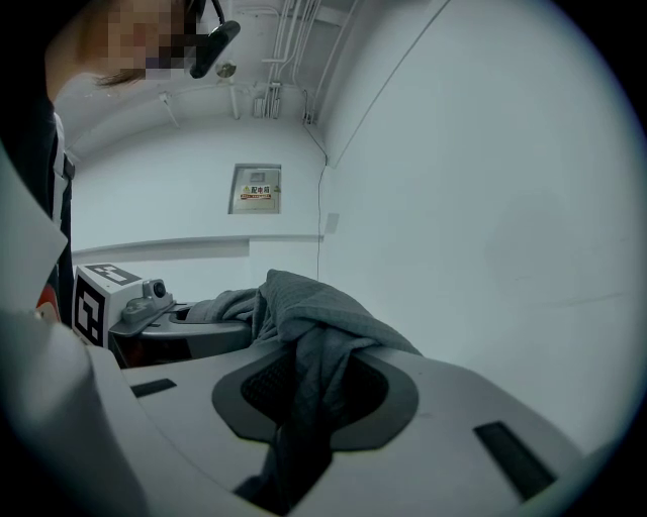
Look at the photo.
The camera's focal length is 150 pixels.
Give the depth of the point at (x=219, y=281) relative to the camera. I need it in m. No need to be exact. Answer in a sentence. Measured from the camera, the point at (x=219, y=281) is 1.28m away.
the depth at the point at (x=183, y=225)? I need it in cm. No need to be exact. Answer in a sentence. The point at (x=183, y=225) is at a depth of 111cm.
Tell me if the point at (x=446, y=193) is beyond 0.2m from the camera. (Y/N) Y.
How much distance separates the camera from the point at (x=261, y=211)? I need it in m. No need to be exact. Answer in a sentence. The point at (x=261, y=211) lies at roughly 1.32m from the camera.
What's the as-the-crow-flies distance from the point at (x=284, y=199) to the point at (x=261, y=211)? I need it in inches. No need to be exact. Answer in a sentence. The Euclidean distance from the point at (x=284, y=199) to the point at (x=261, y=211) measures 10in.
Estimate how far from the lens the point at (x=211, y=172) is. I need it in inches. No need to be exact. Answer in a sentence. The estimated depth of the point at (x=211, y=172) from the camera is 47in.
